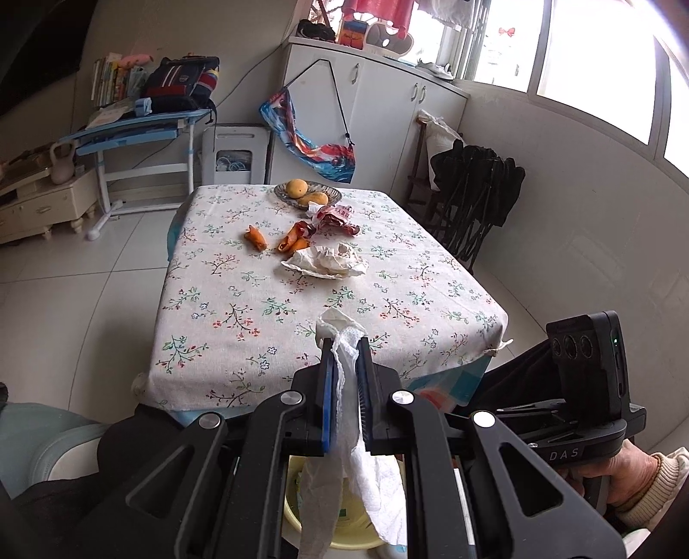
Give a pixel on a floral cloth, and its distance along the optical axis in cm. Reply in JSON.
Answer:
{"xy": [267, 310], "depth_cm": 29.8}

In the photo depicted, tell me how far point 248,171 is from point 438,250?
1.176 m

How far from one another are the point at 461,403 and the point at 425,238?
342 mm

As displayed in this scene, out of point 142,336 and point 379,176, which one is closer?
point 142,336

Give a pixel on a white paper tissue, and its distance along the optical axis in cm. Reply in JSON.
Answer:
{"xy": [345, 430], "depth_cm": 8.9}

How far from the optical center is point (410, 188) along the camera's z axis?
162.8 centimetres

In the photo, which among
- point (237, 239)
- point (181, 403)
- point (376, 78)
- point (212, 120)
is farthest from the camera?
point (376, 78)

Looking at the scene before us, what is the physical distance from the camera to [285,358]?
249mm

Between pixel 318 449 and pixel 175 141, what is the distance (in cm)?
165.8

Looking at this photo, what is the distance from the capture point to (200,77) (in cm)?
77.6

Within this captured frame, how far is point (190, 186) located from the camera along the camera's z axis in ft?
3.972

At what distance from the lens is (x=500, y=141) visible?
3.980 ft

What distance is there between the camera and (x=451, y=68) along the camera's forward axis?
1402mm

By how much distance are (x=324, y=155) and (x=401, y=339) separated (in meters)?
1.267

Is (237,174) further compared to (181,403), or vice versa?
(237,174)

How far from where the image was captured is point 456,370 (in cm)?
41.1

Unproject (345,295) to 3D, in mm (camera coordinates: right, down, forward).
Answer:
(4, 22, 350)

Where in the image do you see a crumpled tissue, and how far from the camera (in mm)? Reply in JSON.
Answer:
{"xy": [327, 260], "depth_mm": 350}

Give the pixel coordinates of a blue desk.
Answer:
[129, 129]

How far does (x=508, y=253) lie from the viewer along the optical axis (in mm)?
1288

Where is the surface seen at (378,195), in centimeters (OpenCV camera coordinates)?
(9.8, -22.8, 69.0)

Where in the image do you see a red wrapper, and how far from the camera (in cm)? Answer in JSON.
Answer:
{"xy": [336, 217], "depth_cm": 43.5}

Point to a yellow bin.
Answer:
[336,540]
